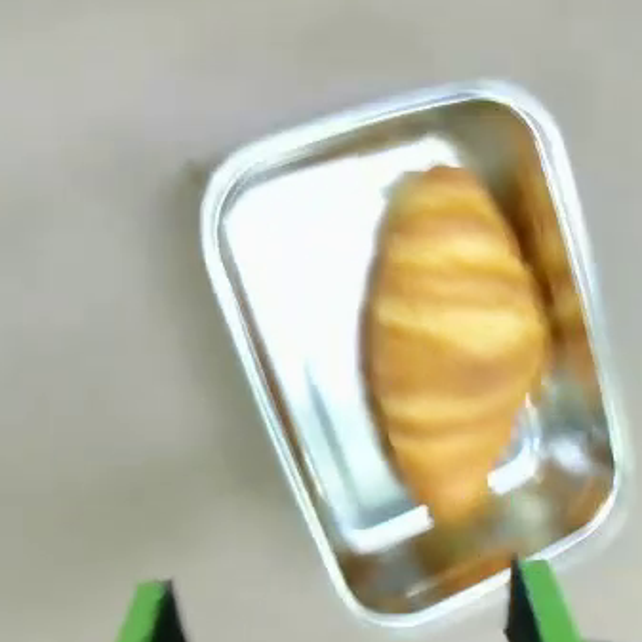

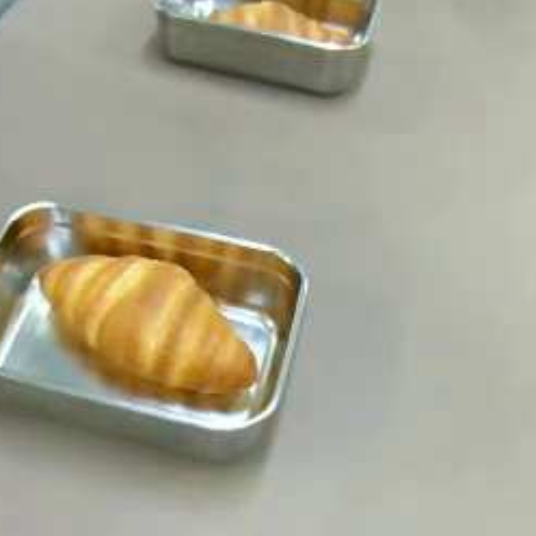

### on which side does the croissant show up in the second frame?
left

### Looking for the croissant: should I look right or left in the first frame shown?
right

